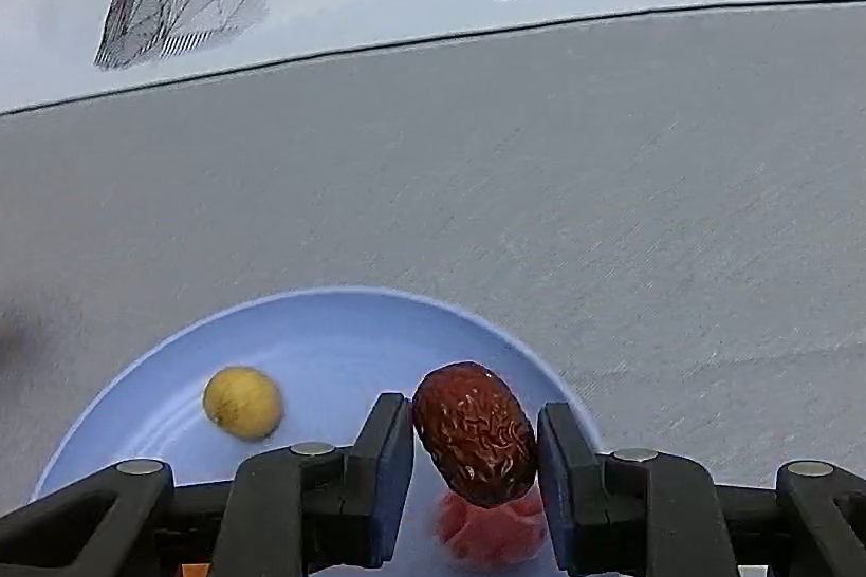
For the wrinkled dried red date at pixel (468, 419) to get to the plate at pixel (338, 347), it must be dragged across the image to the left.
Carrying the small yellow round fruit at pixel (239, 399) to the wrinkled dried red date means a horizontal move to the right in the frame.
toward the plate at pixel (338, 347), the camera-relative depth direction for the wrinkled dried red date: farther
With the small yellow round fruit at pixel (239, 399) as reference, camera depth of the wrinkled dried red date: closer.
